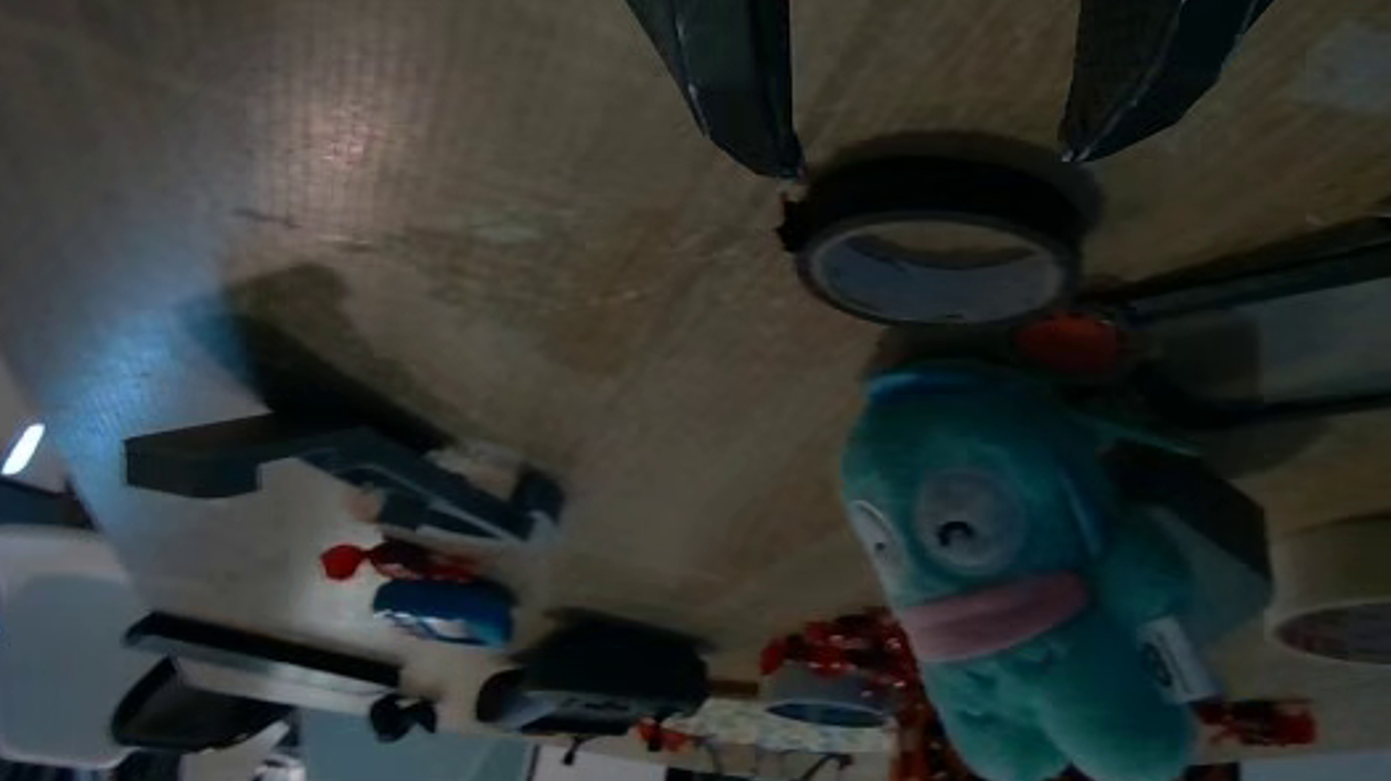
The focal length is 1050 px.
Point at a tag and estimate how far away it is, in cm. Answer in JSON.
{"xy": [1185, 679], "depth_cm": 24.1}
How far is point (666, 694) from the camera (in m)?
0.611
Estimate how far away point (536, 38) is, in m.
0.189
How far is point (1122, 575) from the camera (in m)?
0.248
